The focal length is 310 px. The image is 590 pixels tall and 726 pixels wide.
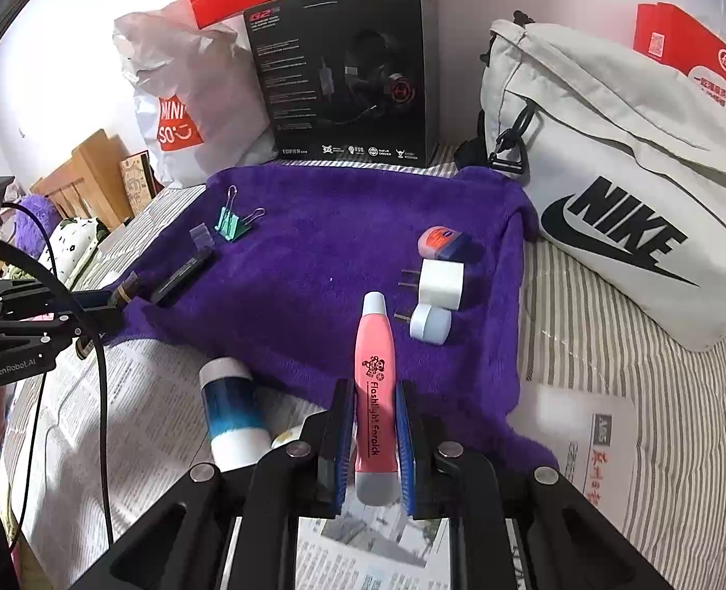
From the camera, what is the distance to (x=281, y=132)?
374mm

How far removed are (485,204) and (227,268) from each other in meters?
0.24

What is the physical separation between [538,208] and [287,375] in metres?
0.23

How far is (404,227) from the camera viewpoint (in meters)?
0.27

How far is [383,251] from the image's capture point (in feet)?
0.84

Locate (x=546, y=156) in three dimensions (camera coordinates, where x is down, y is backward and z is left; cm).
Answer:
(-10.8, -19.1, -13.9)

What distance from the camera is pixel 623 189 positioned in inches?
5.97

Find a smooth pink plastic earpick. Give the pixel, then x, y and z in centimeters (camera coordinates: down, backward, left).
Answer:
(376, 386), at (3.5, -11.6, -0.5)

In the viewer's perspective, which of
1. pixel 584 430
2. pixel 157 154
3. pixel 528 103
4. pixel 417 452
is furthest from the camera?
pixel 157 154

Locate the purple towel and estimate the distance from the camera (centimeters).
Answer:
(327, 279), 24.4 centimeters

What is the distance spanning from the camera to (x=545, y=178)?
0.20 m

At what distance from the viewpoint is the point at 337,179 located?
298mm

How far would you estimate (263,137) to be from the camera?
38.9 centimetres

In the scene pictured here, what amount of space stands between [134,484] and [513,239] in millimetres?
336

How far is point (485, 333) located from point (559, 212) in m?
0.12

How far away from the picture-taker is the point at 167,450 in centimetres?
17.0

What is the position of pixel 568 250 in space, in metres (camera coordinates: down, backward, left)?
(-0.041, -0.227, -0.177)

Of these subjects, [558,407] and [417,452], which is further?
[558,407]

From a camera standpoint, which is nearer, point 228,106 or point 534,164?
point 534,164
